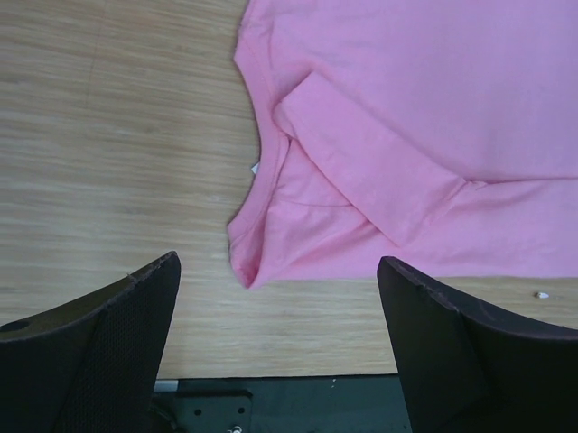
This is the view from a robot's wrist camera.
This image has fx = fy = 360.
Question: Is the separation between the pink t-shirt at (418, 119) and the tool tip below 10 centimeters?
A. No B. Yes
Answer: A

